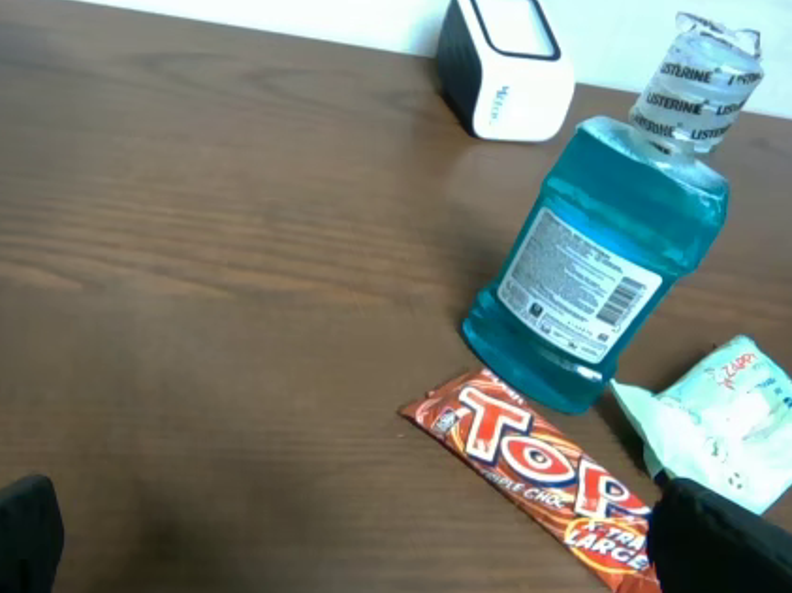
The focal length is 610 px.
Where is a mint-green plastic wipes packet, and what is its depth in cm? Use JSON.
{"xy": [738, 433], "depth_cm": 28.8}
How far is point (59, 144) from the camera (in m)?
0.373
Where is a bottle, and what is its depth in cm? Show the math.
Pixel: (625, 219)
Endpoints: (559, 162), (705, 253)
Span in the image = sqrt((705 - 559)^2 + (253 - 162)^2) = 172 px
Physical span: about 6.6 cm
Depth = focal length * physical span / span in the image = 610 * 6.6 / 172 = 23.4 cm
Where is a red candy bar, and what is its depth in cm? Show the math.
Pixel: (471, 415)
Endpoints: (536, 522), (590, 459)
Span in the image = sqrt((590 - 536)^2 + (522 - 459)^2) = 83 px
Physical span: about 3.6 cm
Depth = focal length * physical span / span in the image = 610 * 3.6 / 83 = 26.5 cm
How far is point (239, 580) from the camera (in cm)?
21.7
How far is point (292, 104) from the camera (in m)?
0.474
